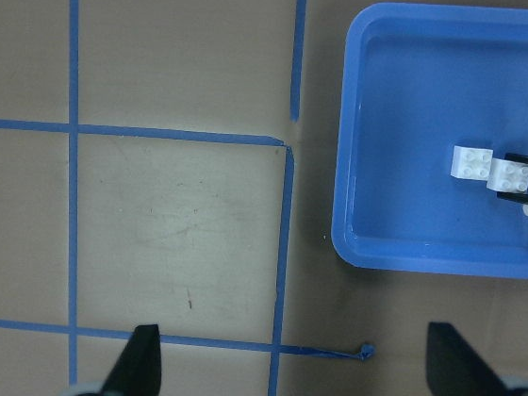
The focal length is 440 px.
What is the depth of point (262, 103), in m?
0.47
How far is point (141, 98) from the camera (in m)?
0.47
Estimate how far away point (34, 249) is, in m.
0.51
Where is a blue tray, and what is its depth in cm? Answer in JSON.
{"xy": [440, 77], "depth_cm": 45.4}
